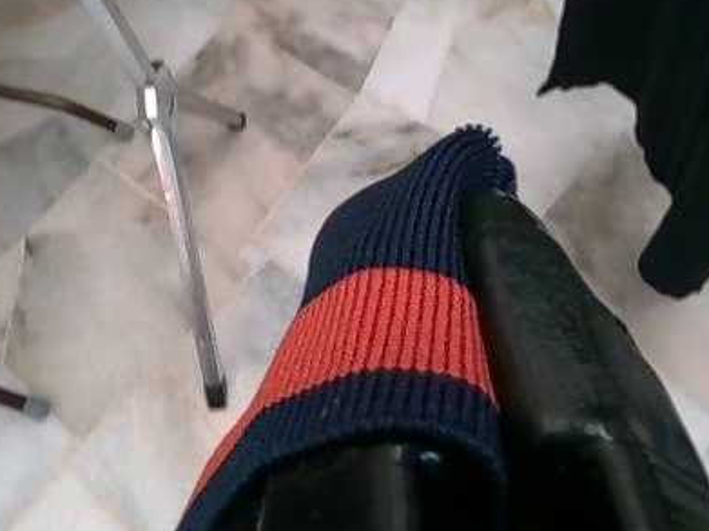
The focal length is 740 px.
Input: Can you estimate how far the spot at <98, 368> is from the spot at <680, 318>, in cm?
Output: About 72.9 cm, straight-line.
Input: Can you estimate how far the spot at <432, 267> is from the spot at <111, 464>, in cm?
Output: About 89.0 cm, straight-line.
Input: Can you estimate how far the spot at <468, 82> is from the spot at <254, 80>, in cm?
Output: About 34.5 cm, straight-line.
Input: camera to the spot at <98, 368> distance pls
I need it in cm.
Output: It's roughly 93.5 cm from the lens.
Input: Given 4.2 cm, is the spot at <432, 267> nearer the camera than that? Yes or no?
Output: No
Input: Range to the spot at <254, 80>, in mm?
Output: Its depth is about 1175 mm.
